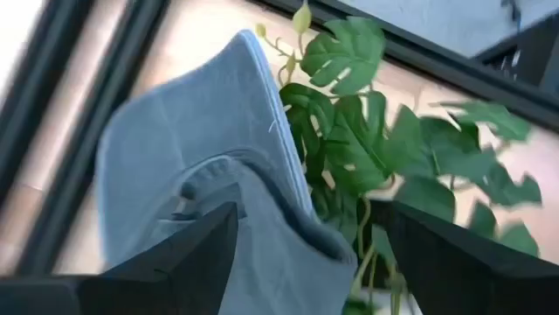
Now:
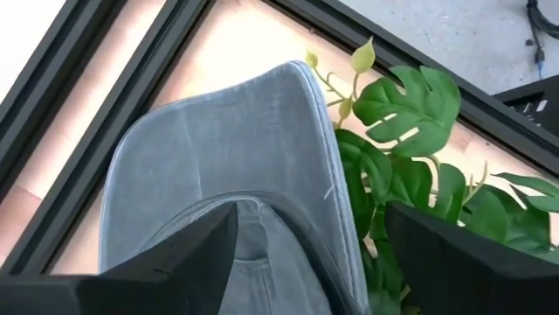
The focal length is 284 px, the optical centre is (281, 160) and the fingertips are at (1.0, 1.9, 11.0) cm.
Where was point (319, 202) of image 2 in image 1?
[270, 140]
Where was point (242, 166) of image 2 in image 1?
[215, 132]
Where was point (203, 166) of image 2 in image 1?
[180, 139]
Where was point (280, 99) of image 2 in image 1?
[237, 67]
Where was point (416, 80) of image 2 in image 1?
[346, 28]
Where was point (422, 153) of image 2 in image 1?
[355, 88]
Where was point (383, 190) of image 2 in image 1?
[329, 126]
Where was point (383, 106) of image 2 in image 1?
[322, 56]
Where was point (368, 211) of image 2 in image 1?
[320, 148]
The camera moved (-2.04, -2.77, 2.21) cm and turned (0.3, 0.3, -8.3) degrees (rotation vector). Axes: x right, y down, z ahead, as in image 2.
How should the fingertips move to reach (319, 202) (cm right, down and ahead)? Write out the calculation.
Same point in image 1: (270, 140)
Lens distortion: small
Without the rotation = (270, 140) rotated by (-0.3, -0.3, 8.3) degrees = (271, 140)
Parallax in y = 140 − 202 = -62 px
Pixels from centre = 140 − 160 = -20 px
Depth = (focal length × move down − pixels from centre × move ahead) ÷ parallax = (284 × (-2.77) − (-20) × 2.21) ÷ (-62) = (-786.68 − (-44.2)) ÷ (-62) = -742.48 ÷ (-62) = 12.0 cm
Right of the camera = (x − centre x) × depth ÷ focal length = (319 − 281) × 12.0 ÷ 284 = 1.6 cm
Down from the camera = (y − centre y) × depth ÷ focal length = (202 − 160) × 12.0 ÷ 284 = 1.8 cm
Offset = (right, down, depth) − fingertips = (1.6, 1.8, 12.0) − (1.0, 1.9, 11.0) = (0.6, -0.1, 1.0) cm
Between the fingers? maybe
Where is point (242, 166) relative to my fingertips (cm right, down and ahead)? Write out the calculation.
Same point in image 1: (215, 132)
Lens distortion: small
Without the rotation = (215, 132) rotated by (-0.3, -0.3, 8.3) degrees = (218, 124)
Parallax in y = 124 − 166 = -42 px
Pixels from centre = 124 − 160 = -36 px
Depth = (focal length × move down − pixels from centre × move ahead) ÷ parallax = (284 × (-2.77) − (-36) × 2.21) ÷ (-42) = (-786.68 − (-79.56)) ÷ (-42) = -707.12 ÷ (-42) = 16.8 cm
Right of the camera = (x − centre x) × depth ÷ focal length = (242 − 281) × 16.8 ÷ 284 = -2.3 cm
Down from the camera = (y − centre y) × depth ÷ focal length = (166 − 160) × 16.8 ÷ 284 = 0.4 cm
Offset = (right, down, depth) − fingertips = (-2.3, 0.4, 16.8) − (1.0, 1.9, 11.0) = (-3.3, -1.5, 5.8) cm
Between the fingers? no
